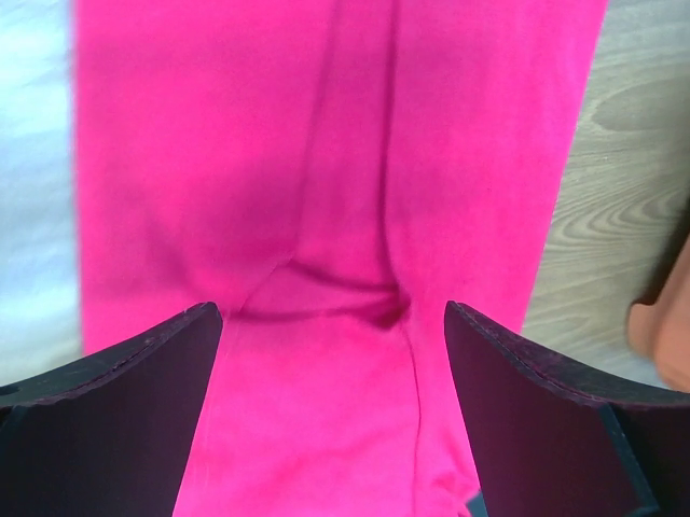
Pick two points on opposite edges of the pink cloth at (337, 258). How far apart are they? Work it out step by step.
Real span ≈ 25.0 cm
Endpoints: (81, 258), (538, 258)
Span in pixels = 538 - 81 = 457 px
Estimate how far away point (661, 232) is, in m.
0.29
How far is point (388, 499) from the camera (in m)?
0.30
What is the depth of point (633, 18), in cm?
23.0
